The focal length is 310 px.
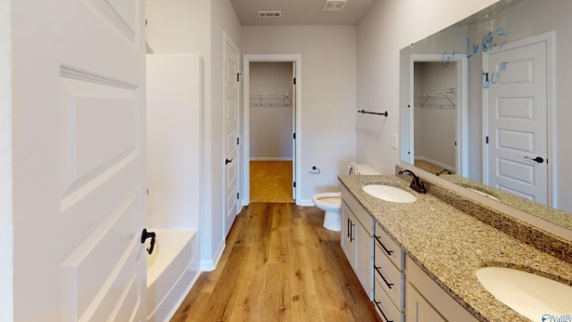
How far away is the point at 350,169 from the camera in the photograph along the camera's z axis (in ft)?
12.5

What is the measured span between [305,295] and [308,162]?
2.41 metres

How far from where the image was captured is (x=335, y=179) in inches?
176

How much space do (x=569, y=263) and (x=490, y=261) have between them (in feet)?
0.88

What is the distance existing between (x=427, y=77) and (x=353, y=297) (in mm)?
1693

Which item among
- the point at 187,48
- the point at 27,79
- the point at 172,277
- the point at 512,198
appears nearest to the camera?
the point at 27,79

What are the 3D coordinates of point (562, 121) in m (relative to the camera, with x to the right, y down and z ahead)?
(1.07, -0.15, 1.21)

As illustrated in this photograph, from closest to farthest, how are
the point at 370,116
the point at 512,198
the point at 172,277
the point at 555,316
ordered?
1. the point at 555,316
2. the point at 512,198
3. the point at 172,277
4. the point at 370,116

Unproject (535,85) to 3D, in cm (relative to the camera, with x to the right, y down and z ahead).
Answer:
(106, -32, 133)

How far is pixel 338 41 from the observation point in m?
4.26

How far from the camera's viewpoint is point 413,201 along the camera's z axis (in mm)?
2077

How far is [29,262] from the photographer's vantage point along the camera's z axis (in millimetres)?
463

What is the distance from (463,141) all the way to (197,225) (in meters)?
2.01

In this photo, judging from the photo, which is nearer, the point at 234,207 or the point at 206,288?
the point at 206,288

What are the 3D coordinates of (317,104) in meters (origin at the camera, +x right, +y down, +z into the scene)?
(0.44, -0.79, 4.34)

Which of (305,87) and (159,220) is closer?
(159,220)

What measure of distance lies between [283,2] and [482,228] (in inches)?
116

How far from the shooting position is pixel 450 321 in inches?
42.2

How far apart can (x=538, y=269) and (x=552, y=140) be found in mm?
519

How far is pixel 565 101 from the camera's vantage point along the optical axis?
1.16m

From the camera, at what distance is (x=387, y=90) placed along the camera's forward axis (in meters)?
3.06

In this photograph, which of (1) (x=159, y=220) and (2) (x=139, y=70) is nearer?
(2) (x=139, y=70)

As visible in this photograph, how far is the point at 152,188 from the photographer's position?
2488mm
